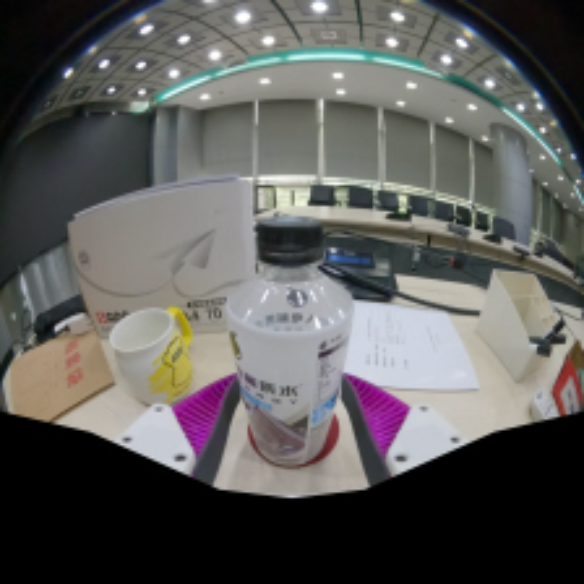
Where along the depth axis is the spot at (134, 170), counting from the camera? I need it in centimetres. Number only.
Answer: 281.0
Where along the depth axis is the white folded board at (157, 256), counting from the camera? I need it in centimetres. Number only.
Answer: 26.3
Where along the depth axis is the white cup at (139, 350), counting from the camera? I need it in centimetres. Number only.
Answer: 16.8
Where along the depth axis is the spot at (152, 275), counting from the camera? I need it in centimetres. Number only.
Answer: 27.2
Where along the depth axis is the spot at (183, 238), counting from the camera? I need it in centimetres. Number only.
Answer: 26.2
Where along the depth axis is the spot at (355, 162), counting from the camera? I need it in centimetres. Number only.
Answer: 412.2
